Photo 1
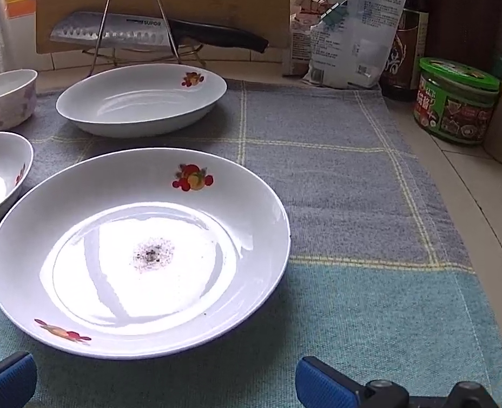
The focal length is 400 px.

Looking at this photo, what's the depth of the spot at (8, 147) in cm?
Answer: around 32 cm
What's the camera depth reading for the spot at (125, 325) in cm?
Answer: around 20 cm
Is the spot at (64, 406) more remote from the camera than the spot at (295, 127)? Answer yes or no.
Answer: no
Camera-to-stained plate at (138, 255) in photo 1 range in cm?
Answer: around 25 cm
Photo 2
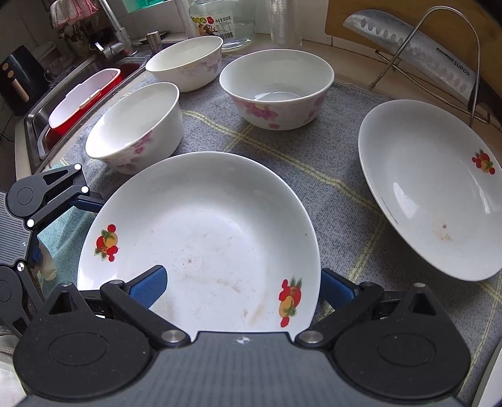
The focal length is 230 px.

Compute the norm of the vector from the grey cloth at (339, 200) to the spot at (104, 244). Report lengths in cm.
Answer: around 20 cm
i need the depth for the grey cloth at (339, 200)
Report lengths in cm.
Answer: around 17 cm
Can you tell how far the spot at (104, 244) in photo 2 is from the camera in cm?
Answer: around 17 cm
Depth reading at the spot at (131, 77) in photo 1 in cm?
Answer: around 47 cm
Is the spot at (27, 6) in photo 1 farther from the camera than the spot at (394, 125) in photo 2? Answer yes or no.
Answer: yes
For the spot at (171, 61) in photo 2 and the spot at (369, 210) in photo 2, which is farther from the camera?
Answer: the spot at (171, 61) in photo 2
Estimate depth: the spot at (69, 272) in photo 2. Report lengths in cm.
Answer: around 19 cm
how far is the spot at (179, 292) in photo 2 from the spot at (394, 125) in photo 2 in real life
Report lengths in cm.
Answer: around 24 cm
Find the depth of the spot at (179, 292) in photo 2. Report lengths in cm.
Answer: around 16 cm
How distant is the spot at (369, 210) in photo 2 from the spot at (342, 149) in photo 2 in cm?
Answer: around 7 cm
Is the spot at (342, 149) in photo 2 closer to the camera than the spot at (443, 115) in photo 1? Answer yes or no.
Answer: yes
